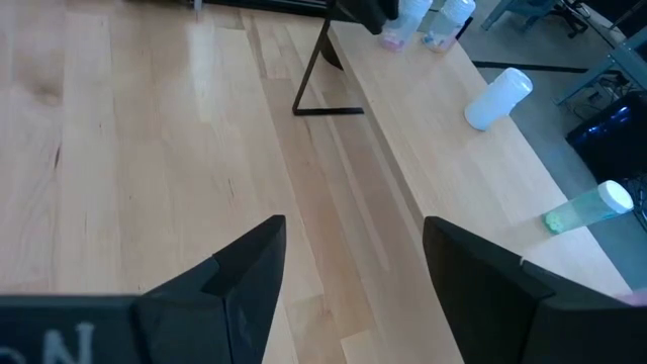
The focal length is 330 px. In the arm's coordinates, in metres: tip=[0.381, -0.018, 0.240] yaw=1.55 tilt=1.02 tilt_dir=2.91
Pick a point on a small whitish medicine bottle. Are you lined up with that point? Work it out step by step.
Small whitish medicine bottle: pixel (605, 202)
Where the gripper would land if lowered straight down: (252, 347)
Error right in the image ≈ 0.249 m
Error up in the image ≈ 0.090 m
Image right, in the arm's axes = (cos(yaw), sin(yaw)) = (cos(1.55), sin(1.55)) = (0.021, 1.000)
Image up, in the arm's axes = (-sin(yaw), cos(yaw)) = (-1.000, 0.021)
Move = error right × image right + error up × image up = 0.249 × (0.021, 1.000) + 0.090 × (-1.000, 0.021) = (-0.085, 0.251) m
Target = tip + move = (0.381, -0.018) + (-0.085, 0.251) = (0.296, 0.233) m
Length of the move = √((-0.085)² + 0.251²) = 0.265 m
Lined up (within 0.02 m)? 0.265 ≥ 0.02, so no
